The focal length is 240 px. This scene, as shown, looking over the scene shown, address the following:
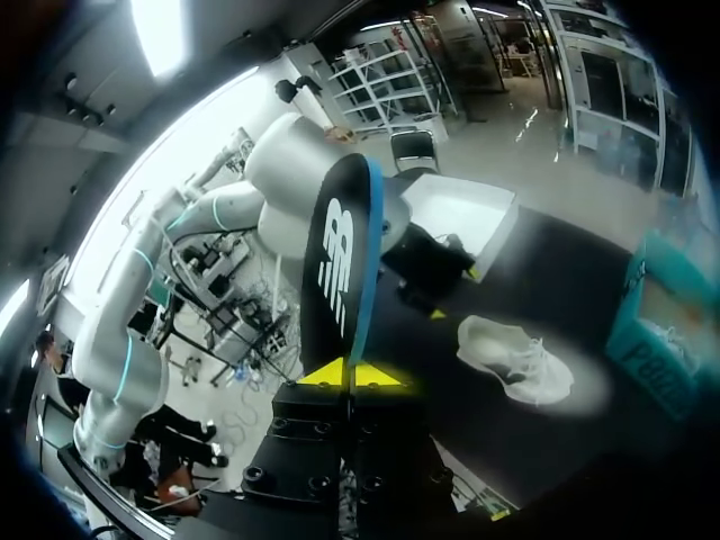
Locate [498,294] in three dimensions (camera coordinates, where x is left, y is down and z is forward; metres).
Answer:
(-0.364, 0.054, 0.511)

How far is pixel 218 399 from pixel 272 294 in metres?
1.20

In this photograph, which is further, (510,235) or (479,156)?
(479,156)

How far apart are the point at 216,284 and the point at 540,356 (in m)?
2.52

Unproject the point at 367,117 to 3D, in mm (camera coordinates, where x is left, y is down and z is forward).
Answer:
(-326, -3454, 4490)

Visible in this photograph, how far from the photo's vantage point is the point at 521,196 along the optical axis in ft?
5.33

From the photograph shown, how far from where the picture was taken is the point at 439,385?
0.46 meters

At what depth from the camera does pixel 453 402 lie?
1.364ft

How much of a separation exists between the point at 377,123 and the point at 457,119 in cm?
196.6

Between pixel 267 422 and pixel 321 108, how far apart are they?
5.26 meters

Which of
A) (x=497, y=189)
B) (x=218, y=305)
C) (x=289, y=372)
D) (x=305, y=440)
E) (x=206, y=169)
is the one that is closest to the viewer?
(x=305, y=440)

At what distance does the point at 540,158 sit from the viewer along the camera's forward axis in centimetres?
173.1

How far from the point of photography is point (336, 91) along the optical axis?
400.2cm

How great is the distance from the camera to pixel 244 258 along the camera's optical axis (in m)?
3.19

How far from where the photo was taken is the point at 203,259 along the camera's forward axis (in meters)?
2.88

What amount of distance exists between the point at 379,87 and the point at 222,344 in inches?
179.43

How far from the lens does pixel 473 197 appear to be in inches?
25.18

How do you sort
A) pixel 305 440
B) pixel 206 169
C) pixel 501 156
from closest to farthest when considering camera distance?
pixel 305 440
pixel 206 169
pixel 501 156

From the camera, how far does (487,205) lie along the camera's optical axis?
58.9 cm

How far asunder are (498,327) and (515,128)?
3.39 metres

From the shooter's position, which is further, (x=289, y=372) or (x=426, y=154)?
(x=289, y=372)

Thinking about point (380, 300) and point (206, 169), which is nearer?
point (380, 300)

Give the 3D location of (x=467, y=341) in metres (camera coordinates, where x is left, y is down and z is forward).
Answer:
(-0.232, 0.139, 0.428)
